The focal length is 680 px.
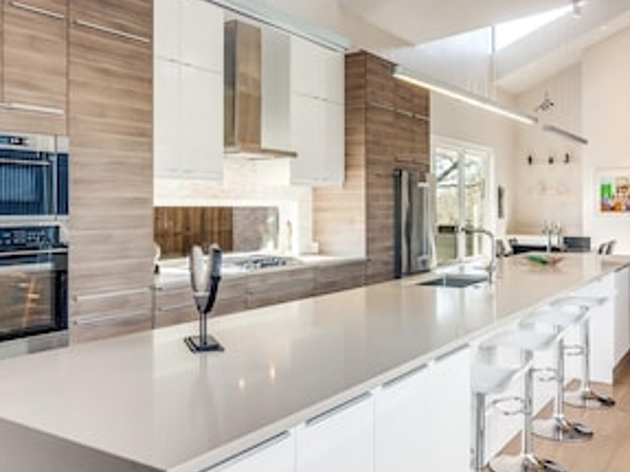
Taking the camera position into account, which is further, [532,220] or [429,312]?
[532,220]

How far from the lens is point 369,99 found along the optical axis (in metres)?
5.98

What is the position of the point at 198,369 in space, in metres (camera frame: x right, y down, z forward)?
(-0.31, 0.36, 1.81)

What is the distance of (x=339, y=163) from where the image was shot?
19.2 feet

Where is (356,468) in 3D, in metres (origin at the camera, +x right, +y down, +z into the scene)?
(0.10, 0.58, 1.72)

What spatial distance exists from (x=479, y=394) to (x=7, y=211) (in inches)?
87.5

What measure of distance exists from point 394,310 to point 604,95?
9819mm

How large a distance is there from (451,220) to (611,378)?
4912mm

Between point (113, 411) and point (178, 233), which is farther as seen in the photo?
point (178, 233)

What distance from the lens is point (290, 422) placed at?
1.41m

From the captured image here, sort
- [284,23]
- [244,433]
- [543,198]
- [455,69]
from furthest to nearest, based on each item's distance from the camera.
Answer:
1. [543,198]
2. [455,69]
3. [284,23]
4. [244,433]

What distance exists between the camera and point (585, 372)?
4.46 metres

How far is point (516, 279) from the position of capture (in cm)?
407

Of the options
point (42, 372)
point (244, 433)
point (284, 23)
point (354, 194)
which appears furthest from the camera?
point (354, 194)

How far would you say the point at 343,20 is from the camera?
6673 millimetres

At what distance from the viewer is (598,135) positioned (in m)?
11.3

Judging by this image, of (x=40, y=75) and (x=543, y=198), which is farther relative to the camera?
(x=543, y=198)

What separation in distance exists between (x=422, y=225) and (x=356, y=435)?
5.21 metres

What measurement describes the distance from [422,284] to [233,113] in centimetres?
190

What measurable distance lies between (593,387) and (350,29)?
4.00 metres

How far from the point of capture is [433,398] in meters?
2.14

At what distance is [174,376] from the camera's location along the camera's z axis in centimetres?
174

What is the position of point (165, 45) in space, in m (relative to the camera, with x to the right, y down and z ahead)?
(-0.92, -1.17, 4.08)
